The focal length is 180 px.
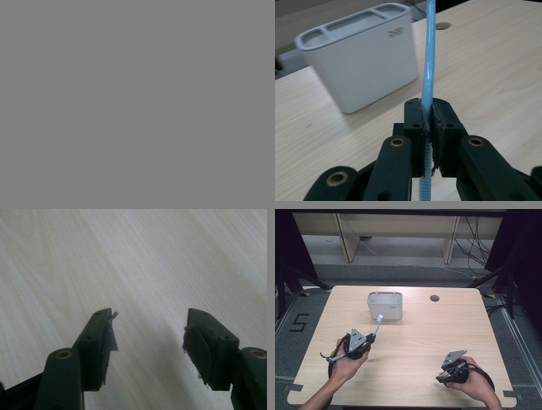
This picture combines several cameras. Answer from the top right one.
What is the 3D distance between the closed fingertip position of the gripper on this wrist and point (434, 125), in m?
0.02

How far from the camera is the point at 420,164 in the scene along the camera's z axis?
0.264ft

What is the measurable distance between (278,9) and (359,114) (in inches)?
54.51

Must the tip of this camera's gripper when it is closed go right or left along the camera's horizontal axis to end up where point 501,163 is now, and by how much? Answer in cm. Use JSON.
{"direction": "right", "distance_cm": 1.9}

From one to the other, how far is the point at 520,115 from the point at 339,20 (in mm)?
282

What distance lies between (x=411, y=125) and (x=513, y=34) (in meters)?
0.40

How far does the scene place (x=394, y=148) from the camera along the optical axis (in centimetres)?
6.7

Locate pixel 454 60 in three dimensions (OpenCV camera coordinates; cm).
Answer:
(8.6, -7.5, 34.1)

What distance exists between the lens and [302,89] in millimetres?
361

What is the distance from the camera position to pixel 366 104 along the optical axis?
0.28 metres

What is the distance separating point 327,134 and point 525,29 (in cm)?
44.2

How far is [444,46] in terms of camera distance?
0.39 m

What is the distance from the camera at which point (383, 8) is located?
0.925ft

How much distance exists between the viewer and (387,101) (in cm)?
28.8

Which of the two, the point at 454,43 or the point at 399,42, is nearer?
the point at 399,42

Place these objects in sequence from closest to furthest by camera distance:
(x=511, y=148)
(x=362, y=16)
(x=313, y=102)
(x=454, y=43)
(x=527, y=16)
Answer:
(x=511, y=148)
(x=362, y=16)
(x=313, y=102)
(x=454, y=43)
(x=527, y=16)

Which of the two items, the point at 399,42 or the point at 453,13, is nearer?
the point at 399,42

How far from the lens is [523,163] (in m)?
0.18

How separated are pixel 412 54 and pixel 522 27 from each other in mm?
288

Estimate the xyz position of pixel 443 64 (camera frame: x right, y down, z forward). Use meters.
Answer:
(0.064, -0.066, 0.336)

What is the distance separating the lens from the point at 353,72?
23.8 cm

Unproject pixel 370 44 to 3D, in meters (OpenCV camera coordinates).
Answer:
(-0.048, -0.070, 0.229)

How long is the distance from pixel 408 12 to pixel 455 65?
0.14 meters

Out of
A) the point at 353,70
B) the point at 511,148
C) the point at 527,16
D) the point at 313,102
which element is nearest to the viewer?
the point at 511,148

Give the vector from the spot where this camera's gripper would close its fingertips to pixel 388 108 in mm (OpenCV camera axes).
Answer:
(-41, 4, 164)

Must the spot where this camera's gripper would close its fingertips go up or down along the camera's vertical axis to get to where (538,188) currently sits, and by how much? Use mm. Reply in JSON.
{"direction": "down", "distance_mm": 19}
